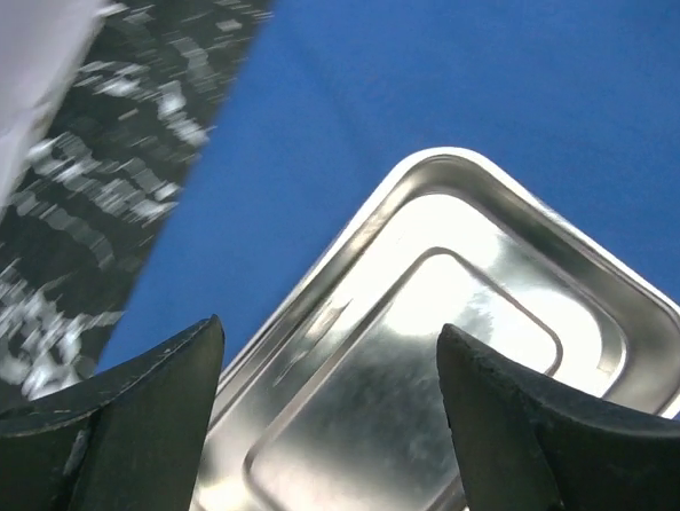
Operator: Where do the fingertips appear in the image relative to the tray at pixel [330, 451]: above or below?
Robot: above
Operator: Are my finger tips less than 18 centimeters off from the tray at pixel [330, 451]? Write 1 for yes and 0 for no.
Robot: 1
